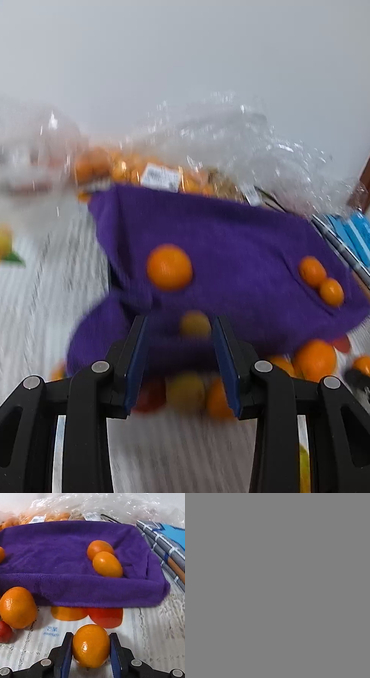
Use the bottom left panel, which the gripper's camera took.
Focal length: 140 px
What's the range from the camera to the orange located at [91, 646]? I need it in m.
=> around 0.093 m
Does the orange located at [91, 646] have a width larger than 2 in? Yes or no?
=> no
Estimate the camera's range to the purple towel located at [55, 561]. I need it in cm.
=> around 21.2 cm
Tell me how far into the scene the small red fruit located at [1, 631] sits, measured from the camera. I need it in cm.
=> around 11.5 cm
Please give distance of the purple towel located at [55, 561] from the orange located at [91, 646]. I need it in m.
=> around 0.164 m
